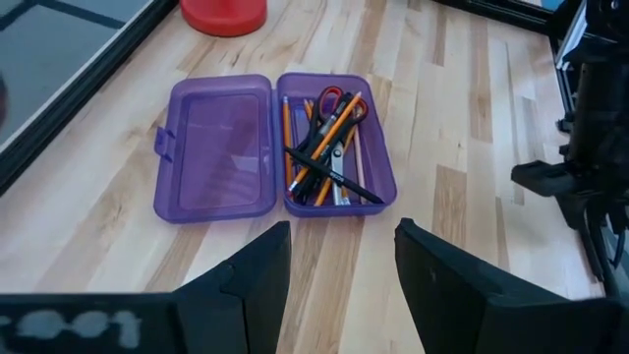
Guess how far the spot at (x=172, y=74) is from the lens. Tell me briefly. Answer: About 47.6 centimetres.
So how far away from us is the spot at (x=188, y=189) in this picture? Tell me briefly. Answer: It's about 38.4 centimetres away.
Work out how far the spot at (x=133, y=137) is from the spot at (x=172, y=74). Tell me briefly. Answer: Approximately 12.4 centimetres.
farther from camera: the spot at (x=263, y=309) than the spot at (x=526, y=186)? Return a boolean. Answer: false
